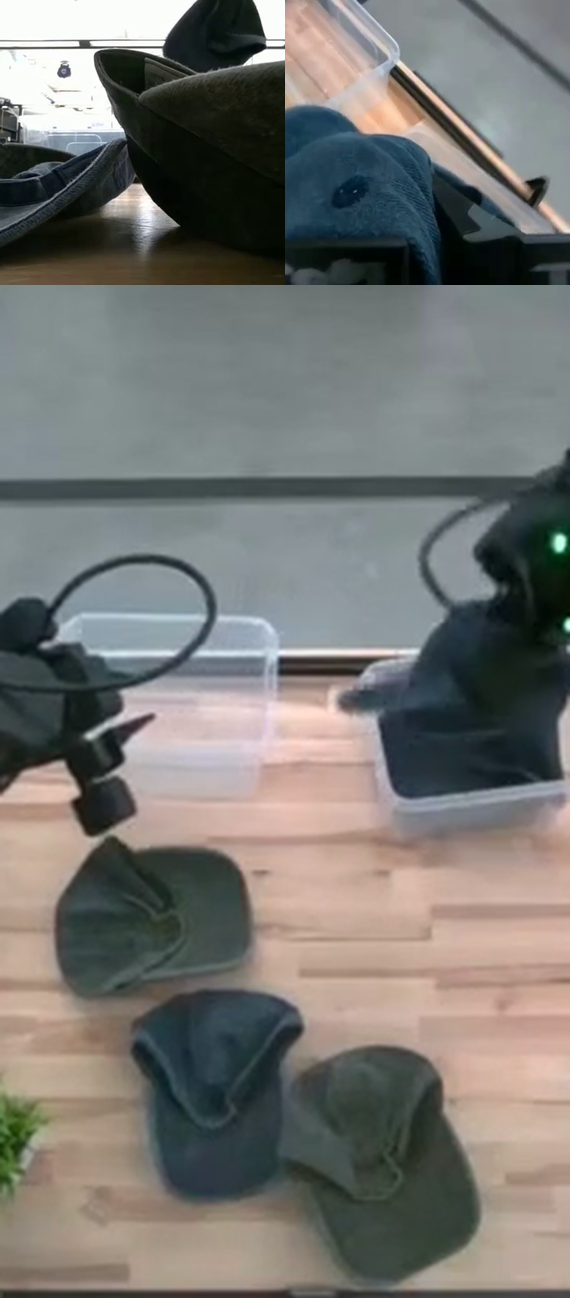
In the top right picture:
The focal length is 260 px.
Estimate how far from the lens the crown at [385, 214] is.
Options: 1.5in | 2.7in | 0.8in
2.7in
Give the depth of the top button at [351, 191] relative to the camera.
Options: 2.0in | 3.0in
3.0in
